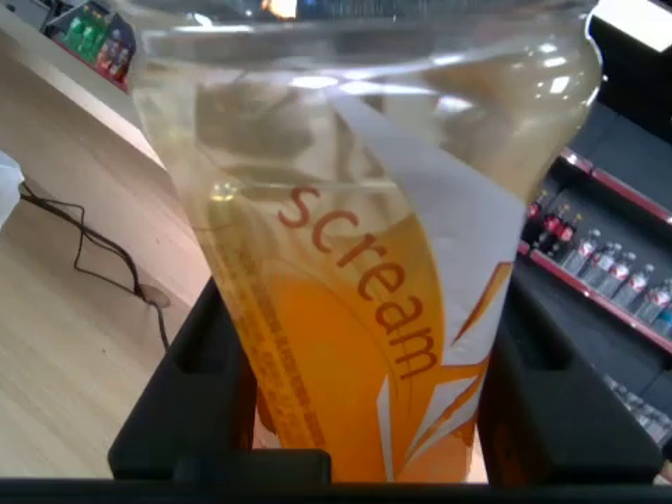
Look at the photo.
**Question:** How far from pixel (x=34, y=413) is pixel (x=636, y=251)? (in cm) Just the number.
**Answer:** 219.3

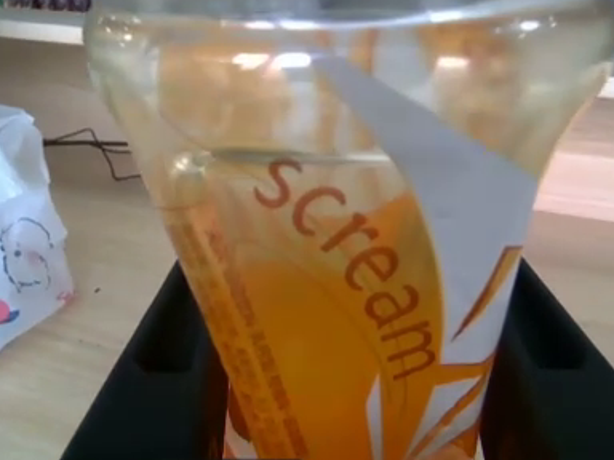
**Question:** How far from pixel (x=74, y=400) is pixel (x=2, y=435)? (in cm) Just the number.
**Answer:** 4.2

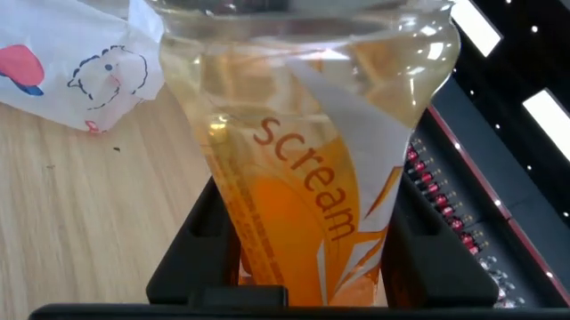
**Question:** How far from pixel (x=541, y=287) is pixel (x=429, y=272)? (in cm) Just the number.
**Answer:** 220.7

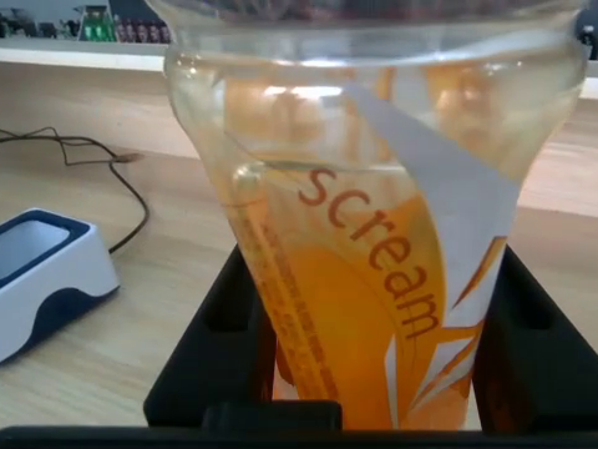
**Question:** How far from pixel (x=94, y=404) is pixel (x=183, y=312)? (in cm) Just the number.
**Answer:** 9.6

